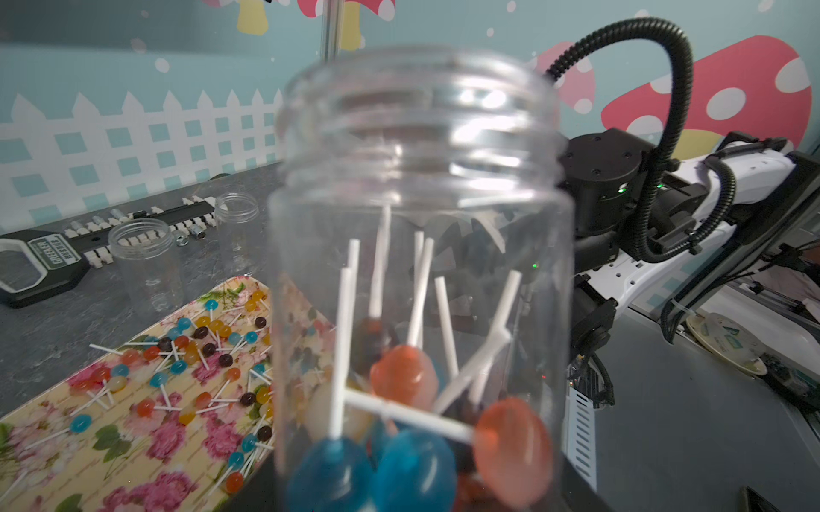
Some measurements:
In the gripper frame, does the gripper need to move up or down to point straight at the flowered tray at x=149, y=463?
down
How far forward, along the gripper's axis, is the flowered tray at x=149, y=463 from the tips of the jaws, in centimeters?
about 8.8 centimeters
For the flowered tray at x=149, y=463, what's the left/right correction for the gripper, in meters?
0.241 meters to the left
